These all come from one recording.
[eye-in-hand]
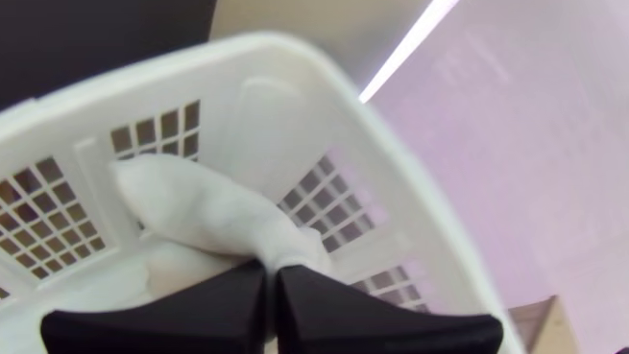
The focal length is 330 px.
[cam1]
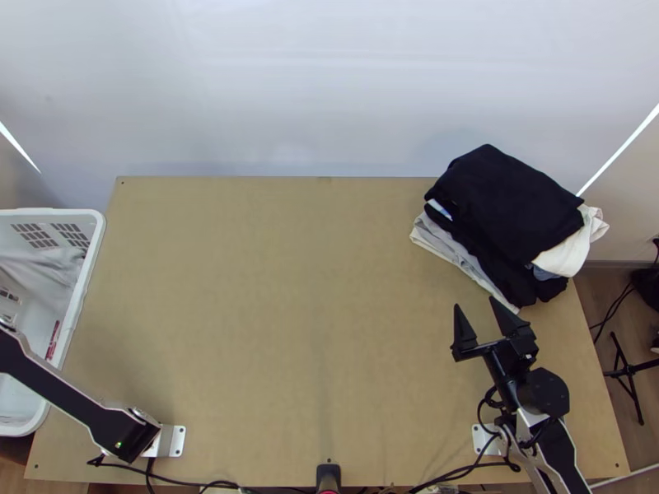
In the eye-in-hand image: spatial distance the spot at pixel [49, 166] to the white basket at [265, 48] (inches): 8.0
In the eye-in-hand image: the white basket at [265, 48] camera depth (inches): 10.5
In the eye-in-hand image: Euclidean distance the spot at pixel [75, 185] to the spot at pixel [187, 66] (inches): 5.4
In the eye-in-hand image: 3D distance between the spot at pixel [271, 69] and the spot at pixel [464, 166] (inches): 14.0
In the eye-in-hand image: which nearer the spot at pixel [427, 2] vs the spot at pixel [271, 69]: spot at pixel [271, 69]
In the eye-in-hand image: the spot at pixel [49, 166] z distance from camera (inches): 7.5
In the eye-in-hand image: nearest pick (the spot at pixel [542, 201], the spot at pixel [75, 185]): spot at pixel [75, 185]
